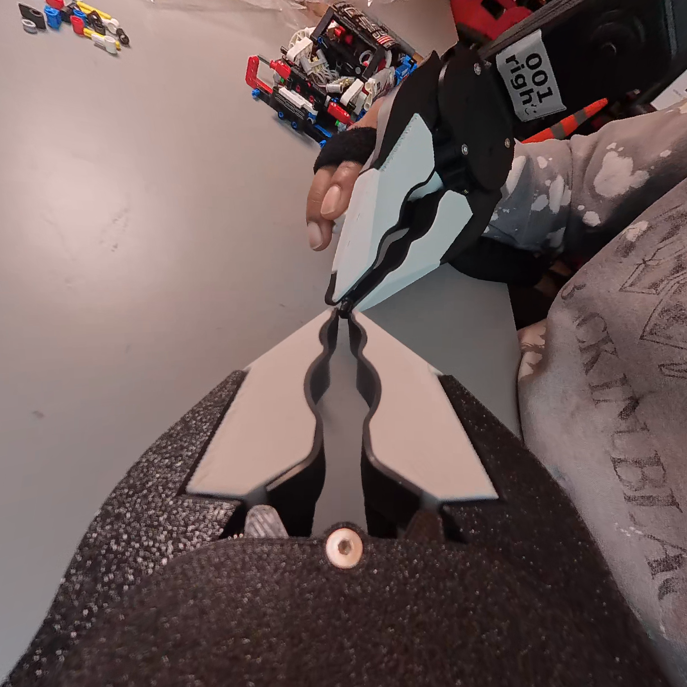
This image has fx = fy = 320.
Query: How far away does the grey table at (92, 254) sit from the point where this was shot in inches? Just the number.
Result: 7.0
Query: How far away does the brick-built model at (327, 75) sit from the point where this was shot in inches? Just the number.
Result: 13.4
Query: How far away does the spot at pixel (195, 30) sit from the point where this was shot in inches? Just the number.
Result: 13.0
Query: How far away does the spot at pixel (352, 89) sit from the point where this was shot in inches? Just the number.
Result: 13.1
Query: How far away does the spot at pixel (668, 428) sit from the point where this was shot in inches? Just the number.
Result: 7.7
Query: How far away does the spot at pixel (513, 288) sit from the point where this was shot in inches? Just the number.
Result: 15.7
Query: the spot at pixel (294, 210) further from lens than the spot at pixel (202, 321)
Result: Yes.
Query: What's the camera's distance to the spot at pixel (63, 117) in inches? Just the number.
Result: 8.4
